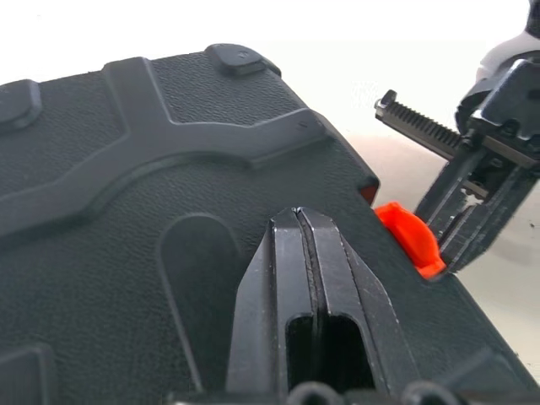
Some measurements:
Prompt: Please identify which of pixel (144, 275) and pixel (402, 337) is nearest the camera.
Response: pixel (402, 337)

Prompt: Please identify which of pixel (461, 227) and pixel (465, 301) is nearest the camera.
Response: pixel (465, 301)

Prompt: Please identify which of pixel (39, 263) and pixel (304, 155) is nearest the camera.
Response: pixel (39, 263)

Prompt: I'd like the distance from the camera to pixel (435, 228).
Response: 13 centimetres

